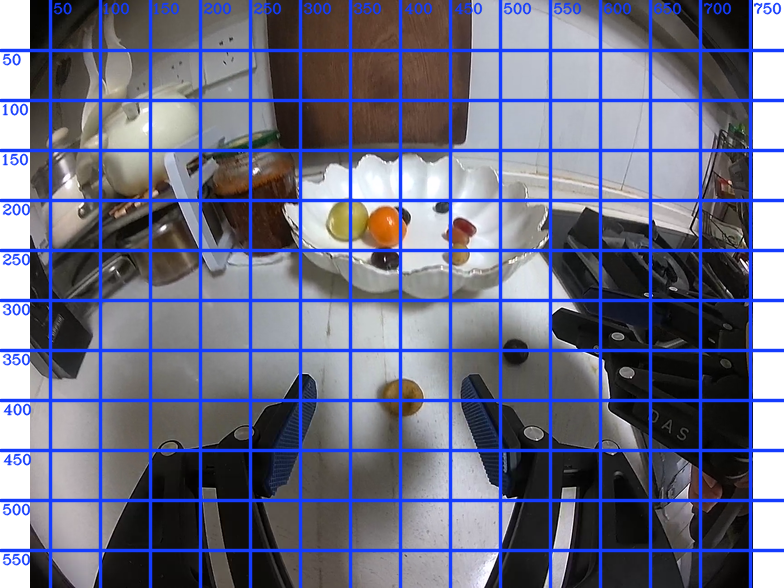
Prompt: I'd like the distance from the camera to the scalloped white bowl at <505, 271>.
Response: 204 mm.

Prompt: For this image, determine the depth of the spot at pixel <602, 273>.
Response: 260 mm.

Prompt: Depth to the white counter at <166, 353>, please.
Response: 226 mm.

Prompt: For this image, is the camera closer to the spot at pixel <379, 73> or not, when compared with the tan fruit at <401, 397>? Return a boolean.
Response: False

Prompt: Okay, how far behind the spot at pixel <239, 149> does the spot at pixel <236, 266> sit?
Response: 96 mm.

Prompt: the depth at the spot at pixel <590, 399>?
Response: 180 mm.

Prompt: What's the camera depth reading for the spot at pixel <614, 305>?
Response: 132 mm.

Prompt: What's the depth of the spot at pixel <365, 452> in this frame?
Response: 171 mm.

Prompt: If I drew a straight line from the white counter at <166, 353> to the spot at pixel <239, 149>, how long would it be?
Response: 229 mm.

